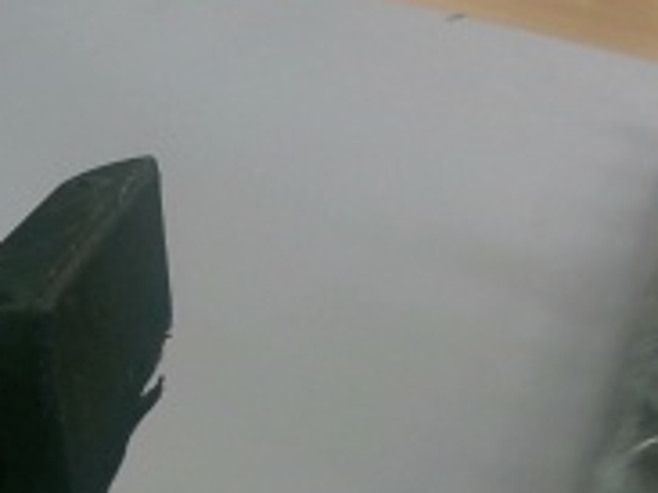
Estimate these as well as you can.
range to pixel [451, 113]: 345 millimetres.
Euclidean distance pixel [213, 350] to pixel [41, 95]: 175 millimetres.
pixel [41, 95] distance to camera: 372 millimetres.
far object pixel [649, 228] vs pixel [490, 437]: Pixel [649, 228].
